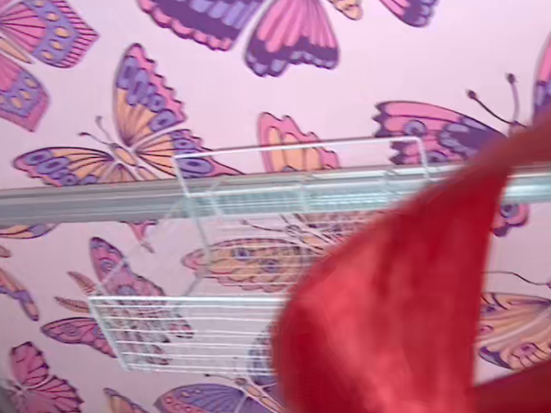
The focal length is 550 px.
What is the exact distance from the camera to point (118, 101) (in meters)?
0.65

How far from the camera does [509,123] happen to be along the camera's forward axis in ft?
1.55

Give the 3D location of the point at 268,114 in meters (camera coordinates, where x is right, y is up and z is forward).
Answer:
(-0.003, 0.090, 0.584)

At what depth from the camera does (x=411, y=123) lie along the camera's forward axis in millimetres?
519

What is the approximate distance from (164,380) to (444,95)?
0.60 meters

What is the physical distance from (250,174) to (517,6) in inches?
13.09

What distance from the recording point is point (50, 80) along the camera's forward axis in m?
0.68

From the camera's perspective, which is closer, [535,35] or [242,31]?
[535,35]

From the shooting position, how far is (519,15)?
42.1cm

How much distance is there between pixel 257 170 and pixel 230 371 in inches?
12.46

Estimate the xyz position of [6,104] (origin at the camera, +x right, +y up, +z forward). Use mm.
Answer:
(-291, 114, 718)

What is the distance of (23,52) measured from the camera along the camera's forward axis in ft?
2.20

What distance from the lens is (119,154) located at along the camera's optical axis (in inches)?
27.31

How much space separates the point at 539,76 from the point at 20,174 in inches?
24.57

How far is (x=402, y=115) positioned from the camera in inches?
20.45

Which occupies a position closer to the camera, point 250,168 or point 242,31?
point 242,31

